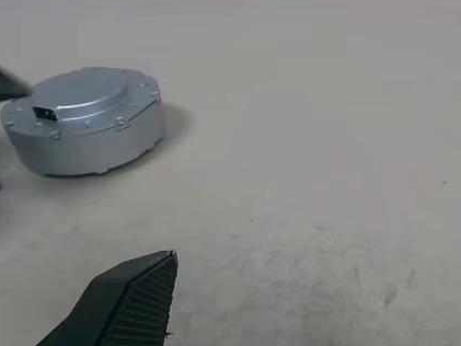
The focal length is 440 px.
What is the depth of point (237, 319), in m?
0.172
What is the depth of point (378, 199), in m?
0.220
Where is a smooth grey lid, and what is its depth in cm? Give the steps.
Pixel: (81, 93)
Endpoints: (33, 105), (127, 82)
Size in pixels = √((127 − 33)² + (105 − 82)²) = 97 px
True size ≈ 5.1 cm
Distance from the camera = focal length × true size ÷ size in pixels = 440 × 5.1 ÷ 97 = 23.1 cm
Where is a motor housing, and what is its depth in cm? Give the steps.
Pixel: (90, 142)
Endpoints: (13, 146), (160, 97)
Size in pixels = √((160 − 13)² + (146 − 97)²) = 155 px
True size ≈ 8.5 cm
Distance from the camera = focal length × true size ÷ size in pixels = 440 × 8.5 ÷ 155 = 24.1 cm
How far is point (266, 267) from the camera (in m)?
0.191
